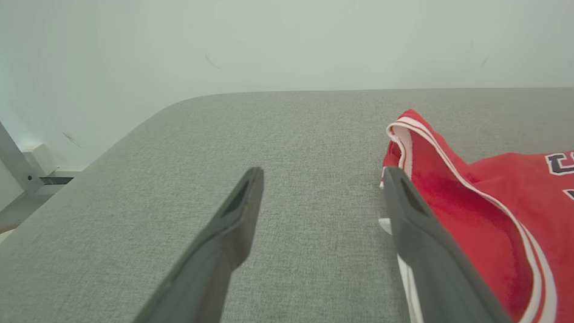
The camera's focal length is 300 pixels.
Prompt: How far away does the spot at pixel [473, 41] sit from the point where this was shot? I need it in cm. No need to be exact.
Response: Estimated at 55 cm.

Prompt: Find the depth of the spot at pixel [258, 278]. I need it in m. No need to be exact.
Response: Roughly 0.21 m from the viewpoint.

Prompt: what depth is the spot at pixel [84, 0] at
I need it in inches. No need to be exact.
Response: The camera is 26 in from the spot at pixel [84, 0].

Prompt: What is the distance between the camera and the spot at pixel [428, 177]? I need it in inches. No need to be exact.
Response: The depth is 8 in.

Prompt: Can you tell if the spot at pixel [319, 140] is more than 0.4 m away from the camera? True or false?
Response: false

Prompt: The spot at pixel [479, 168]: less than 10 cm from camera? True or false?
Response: false

